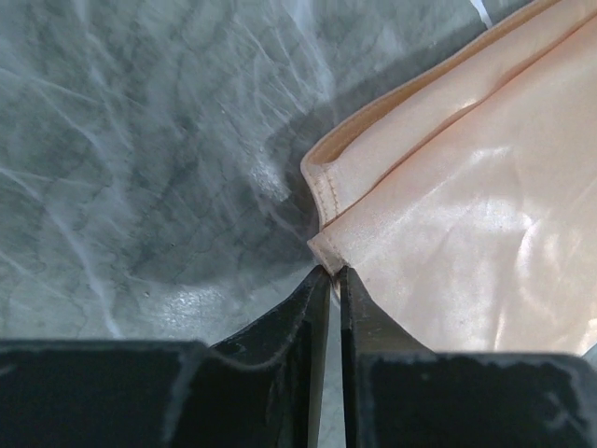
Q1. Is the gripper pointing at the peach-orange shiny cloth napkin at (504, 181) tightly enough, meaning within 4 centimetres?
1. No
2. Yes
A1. 1.

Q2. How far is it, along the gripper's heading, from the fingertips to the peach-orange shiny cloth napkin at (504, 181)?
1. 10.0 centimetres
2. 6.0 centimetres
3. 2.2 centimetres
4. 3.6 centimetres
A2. 2.

